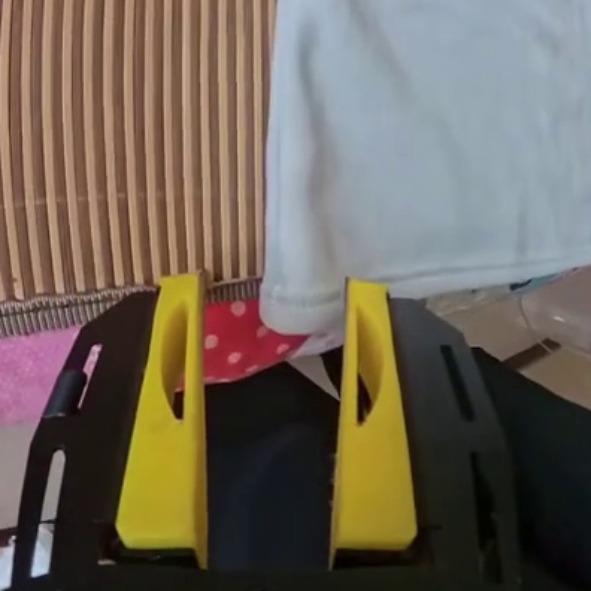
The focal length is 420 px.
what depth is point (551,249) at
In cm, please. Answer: 43.8 cm or so.
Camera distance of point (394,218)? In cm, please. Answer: Point (394,218) sits about 31.2 cm away.
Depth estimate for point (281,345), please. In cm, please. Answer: Maybe 29.9 cm.
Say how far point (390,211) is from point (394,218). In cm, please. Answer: That's roughly 0.7 cm.
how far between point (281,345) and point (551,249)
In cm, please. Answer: ~35.0 cm
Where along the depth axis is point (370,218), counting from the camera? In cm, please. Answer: Point (370,218) sits about 30.1 cm away.
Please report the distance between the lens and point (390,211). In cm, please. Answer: It's 30.9 cm away.
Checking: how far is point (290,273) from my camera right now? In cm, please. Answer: That's 27.1 cm.
